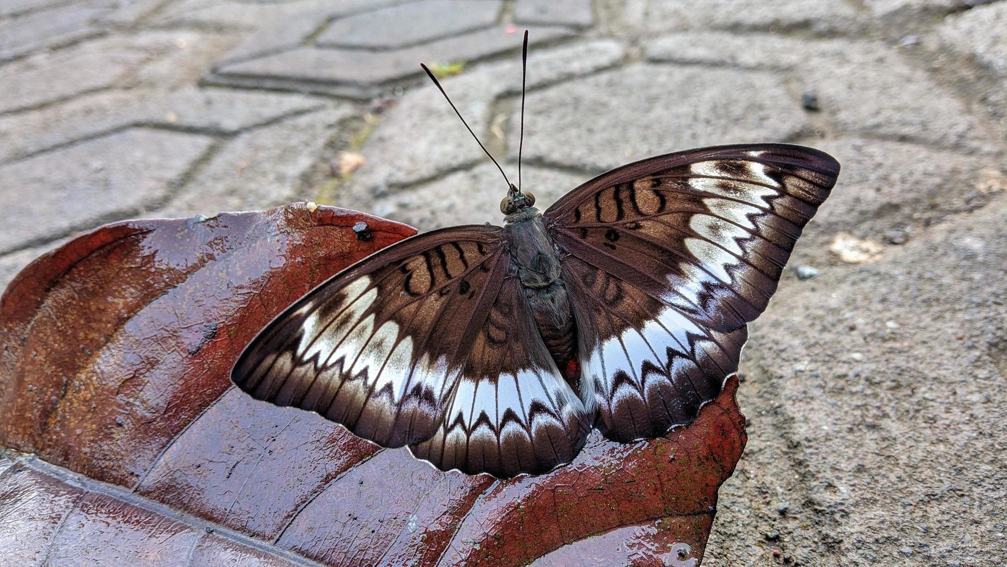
Tip to tip, the butterfly near <549, 314> measures about 6.6cm.
From the look of it, the butterfly near <549, 314> is 10.9cm from the camera.
